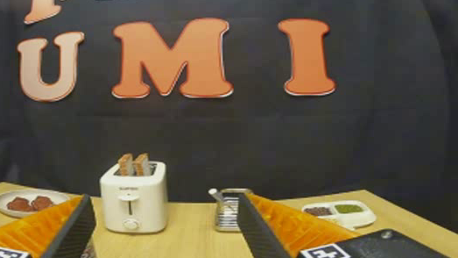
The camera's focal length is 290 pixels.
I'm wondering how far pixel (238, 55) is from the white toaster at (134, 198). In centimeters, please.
57.0 cm
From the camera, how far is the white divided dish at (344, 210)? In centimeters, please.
64.8 cm
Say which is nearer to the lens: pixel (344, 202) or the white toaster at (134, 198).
The white toaster at (134, 198)
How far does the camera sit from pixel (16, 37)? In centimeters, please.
84.2 cm
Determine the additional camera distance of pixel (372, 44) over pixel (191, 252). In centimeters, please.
36.2 cm
